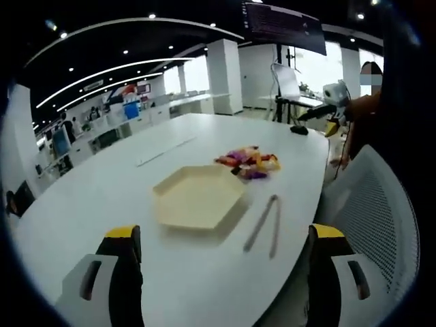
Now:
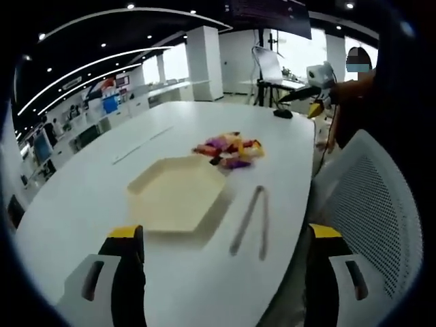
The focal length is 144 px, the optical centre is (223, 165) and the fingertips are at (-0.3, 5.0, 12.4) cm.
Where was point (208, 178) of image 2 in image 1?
[228, 185]
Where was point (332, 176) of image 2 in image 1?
[340, 189]
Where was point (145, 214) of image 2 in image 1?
[167, 213]
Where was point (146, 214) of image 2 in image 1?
[169, 213]
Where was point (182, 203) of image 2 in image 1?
[203, 206]
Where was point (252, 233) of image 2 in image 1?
[265, 235]
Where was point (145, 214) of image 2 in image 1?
[167, 214]
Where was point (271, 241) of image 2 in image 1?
[281, 243]
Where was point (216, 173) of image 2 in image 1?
[236, 182]
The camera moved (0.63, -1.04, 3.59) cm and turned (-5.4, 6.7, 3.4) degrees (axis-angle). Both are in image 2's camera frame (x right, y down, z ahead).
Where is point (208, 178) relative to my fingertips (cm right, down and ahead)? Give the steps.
In image 1: (228, 185)
Lens distortion: small
Without the rotation = (228, 185) rotated by (5.4, -6.7, -3.4) degrees = (212, 171)
Shift in y = 171 - 178 = -7 px, too small to triangulate
Depth by eye ≈ 31.5 cm
Right of the camera = (x - centre x) × depth / focal length = (208 - 223) × 31.5 / 144 = -3.3 cm
Down from the camera = (y - centre y) × depth / focal length = (178 - 165) × 31.5 / 144 = 2.8 cm
Offset = (right, down, depth) - fingertips = (-3.3, 2.8, 31.5) - (-0.3, 5.0, 12.4) = (-3.0, -2.2, 19.1) cm
Between the fingers? no
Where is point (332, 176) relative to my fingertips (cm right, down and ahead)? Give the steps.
In image 1: (340, 189)
Lens distortion: too large to triangulate
Depth by eye ≈ 24.0 cm
Right of the camera ≈ 22.9 cm
Down from the camera ≈ 2.5 cm
Offset = (right, down, depth) - fingertips = (22.9, 2.5, 24.0) - (-0.3, 5.0, 12.4) = (23.2, -2.5, 11.6) cm
Between the fingers? no
